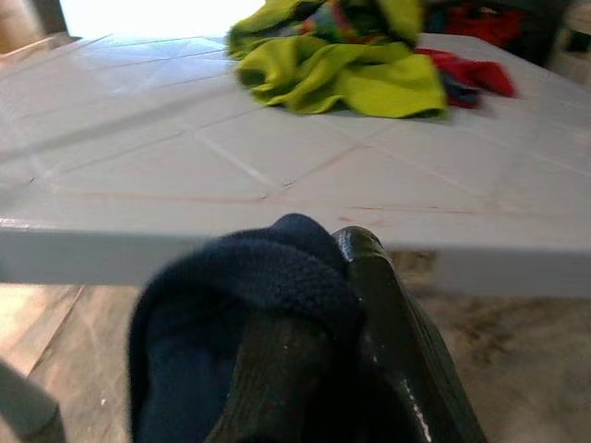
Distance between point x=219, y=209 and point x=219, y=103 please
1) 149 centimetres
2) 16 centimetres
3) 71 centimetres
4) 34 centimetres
2)
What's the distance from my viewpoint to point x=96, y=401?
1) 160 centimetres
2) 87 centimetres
2)
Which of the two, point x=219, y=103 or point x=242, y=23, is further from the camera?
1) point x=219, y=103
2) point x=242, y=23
2)
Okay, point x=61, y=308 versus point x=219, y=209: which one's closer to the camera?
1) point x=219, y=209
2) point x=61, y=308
1)
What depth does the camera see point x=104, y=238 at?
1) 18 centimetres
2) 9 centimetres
1)
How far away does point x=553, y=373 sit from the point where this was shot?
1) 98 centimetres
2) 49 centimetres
1)
